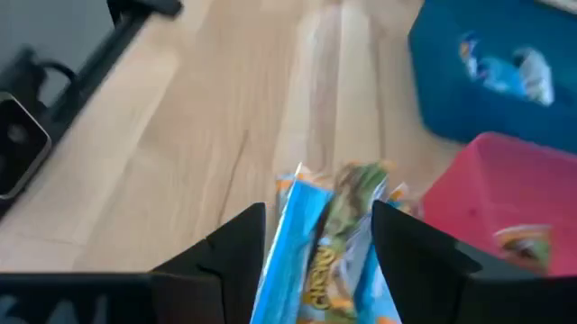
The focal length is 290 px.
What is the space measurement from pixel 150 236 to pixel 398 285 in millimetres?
143

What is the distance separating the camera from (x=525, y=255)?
8.08 inches

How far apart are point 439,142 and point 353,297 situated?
181mm

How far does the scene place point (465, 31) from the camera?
334 millimetres

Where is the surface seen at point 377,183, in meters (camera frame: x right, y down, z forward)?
(0.060, 0.014, 0.200)

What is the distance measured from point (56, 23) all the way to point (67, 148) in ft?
0.330

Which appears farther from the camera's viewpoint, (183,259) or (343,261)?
(343,261)

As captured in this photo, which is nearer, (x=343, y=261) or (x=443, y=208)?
(x=343, y=261)

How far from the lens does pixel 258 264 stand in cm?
8.9

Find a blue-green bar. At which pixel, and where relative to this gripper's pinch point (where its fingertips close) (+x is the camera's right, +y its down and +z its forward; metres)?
(328, 243), offset (0.013, 0.029, 0.065)

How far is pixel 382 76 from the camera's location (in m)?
0.307

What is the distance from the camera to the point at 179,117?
217mm

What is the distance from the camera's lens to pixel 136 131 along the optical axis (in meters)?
0.202

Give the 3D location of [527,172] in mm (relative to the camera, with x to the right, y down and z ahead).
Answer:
(181, 7, 219)

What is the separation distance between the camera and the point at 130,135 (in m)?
0.199

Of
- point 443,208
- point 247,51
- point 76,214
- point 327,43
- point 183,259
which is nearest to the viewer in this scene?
point 183,259

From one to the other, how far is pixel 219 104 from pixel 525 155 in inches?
9.11

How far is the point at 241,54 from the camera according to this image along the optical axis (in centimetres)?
26.9
